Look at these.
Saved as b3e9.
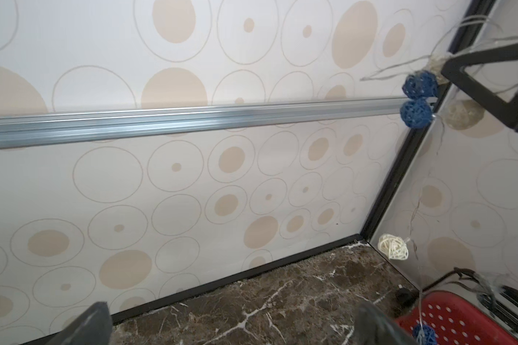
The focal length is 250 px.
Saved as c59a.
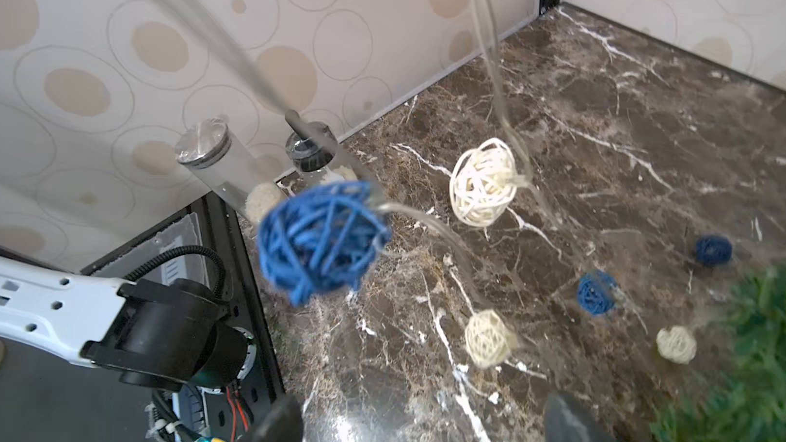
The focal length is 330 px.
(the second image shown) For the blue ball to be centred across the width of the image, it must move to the left.
